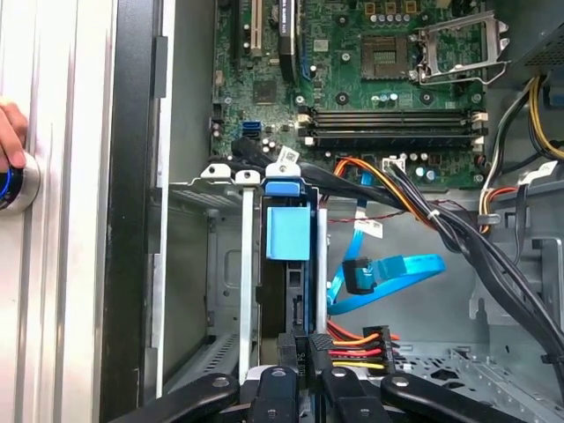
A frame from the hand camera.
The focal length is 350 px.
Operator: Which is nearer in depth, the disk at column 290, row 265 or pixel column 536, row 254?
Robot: The disk at column 290, row 265.
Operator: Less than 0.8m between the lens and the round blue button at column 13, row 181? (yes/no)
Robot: Yes.
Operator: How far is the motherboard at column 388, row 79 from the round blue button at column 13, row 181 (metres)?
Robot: 0.366m.
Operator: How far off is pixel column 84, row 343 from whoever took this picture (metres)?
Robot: 0.342m.
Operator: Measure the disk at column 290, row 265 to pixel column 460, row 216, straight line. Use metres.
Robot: 0.207m.
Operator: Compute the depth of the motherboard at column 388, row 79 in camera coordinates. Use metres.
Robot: 0.316m.
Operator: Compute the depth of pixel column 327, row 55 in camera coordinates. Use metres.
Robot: 0.322m.
